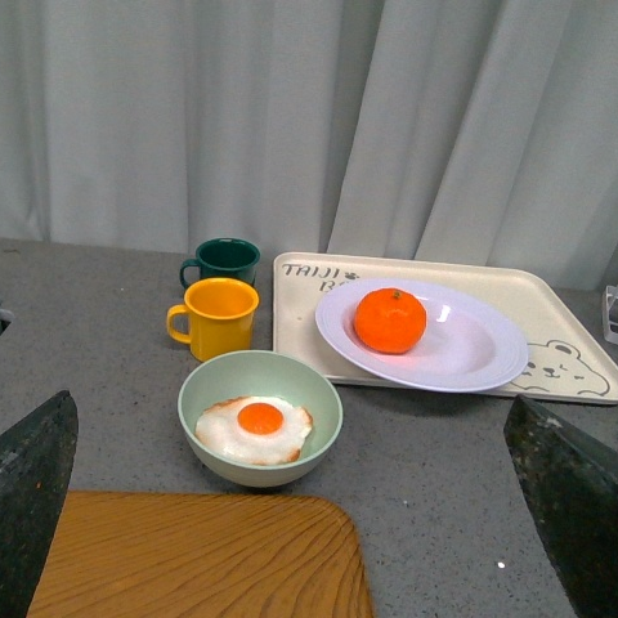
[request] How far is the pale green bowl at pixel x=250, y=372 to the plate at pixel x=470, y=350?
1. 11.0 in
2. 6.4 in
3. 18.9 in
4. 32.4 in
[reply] 1
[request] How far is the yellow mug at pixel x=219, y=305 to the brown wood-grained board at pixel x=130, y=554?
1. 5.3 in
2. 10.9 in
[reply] 2
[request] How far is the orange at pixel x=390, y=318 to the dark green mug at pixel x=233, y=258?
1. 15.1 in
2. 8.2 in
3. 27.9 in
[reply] 2
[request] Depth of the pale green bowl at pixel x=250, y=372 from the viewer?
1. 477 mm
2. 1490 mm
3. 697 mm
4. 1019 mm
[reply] 1
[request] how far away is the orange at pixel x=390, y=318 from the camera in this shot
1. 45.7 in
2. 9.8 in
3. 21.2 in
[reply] 3
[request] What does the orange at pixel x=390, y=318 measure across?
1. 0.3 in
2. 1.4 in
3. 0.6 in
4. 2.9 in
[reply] 4
